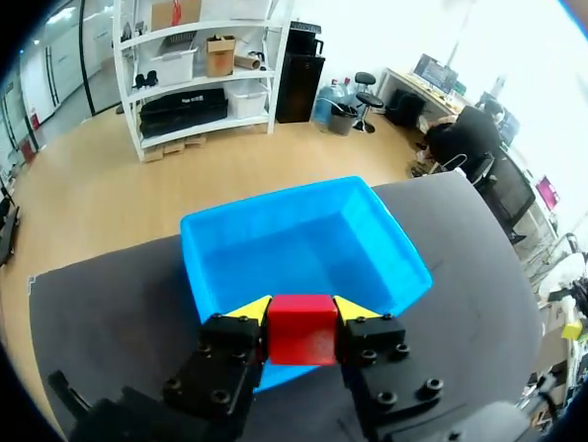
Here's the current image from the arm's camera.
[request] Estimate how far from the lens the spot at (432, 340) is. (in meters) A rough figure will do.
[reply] 0.21 meters.
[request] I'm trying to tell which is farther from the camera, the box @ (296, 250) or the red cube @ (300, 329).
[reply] The box.
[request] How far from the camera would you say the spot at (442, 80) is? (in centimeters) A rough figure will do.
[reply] 160 centimeters.
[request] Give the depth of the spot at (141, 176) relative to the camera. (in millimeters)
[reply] 1172 millimeters.
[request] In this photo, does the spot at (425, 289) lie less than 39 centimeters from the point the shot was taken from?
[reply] Yes.
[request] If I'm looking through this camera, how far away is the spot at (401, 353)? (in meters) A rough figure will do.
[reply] 0.06 meters.
